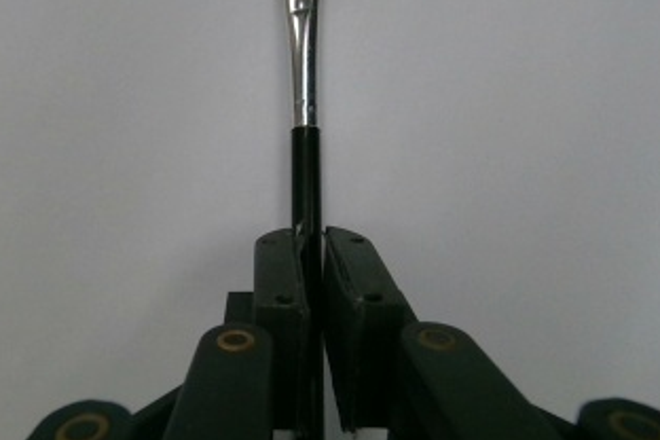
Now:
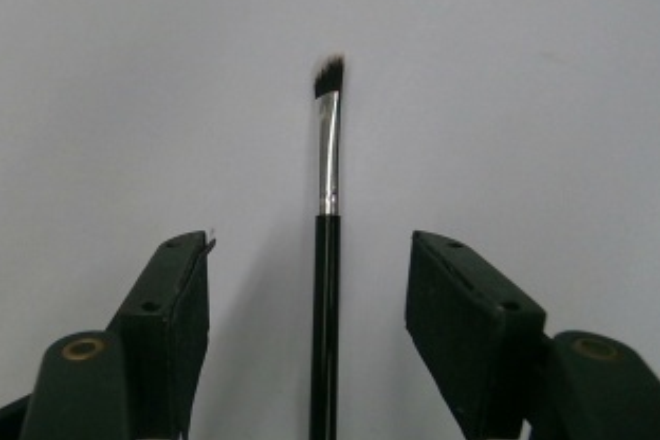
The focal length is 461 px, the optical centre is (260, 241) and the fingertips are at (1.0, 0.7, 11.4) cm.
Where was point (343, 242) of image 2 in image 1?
[324, 161]
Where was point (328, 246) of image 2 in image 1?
[307, 162]
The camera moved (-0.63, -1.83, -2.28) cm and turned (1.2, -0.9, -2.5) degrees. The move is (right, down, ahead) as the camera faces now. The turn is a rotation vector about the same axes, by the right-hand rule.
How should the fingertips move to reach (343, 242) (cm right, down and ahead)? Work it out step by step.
In image 1: (324, 161)
Lens distortion: small
Corrected for the turn = (324, 161) rotated by (-1.2, 0.9, 2.5) degrees = (334, 174)
Shift in y = 174 − 242 = -68 px
Pixels from centre = 174 − 241 = -67 px
Depth = (focal length × move down − pixels from centre × move ahead) / shift = (461 × (-1.83) − (-67) × (-2.28)) / (-68) = (-843.63 − 152.76) / (-68) = -996.39 / (-68) = 14.7 cm
Right of the camera = (x − centre x) × depth / focal length = (343 − 260) × 14.7 / 461 = 2.6 cm
Down from the camera = (y − centre y) × depth / focal length = (242 − 241) × 14.7 / 461 = 0.0 cm
Offset = (right, down, depth) − fingertips = (2.6, 0.0, 14.7) − (1.0, 0.7, 11.4) = (1.6, -0.7, 3.3) cm
Between the fingers? no
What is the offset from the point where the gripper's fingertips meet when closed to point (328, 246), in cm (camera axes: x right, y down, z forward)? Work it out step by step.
In image 1: (307, 162)
Lens distortion: small
Corrected for the turn = (307, 162) rotated by (-1.2, 0.9, 2.5) degrees = (317, 174)
Shift in y = 174 − 246 = -72 px
Pixels from centre = 174 − 241 = -67 px
Depth = (focal length × move down − pixels from centre × move ahead) / shift = (461 × (-1.83) − (-67) × (-2.28)) / (-72) = (-843.63 − 152.76) / (-72) = -996.39 / (-72) = 13.8 cm
Right of the camera = (x − centre x) × depth / focal length = (328 − 260) × 13.8 / 461 = 2.0 cm
Down from the camera = (y − centre y) × depth / focal length = (246 − 241) × 13.8 / 461 = 0.1 cm
Offset = (right, down, depth) − fingertips = (2.0, 0.1, 13.8) − (1.0, 0.7, 11.4) = (1.0, -0.6, 2.4) cm
Between the fingers? no
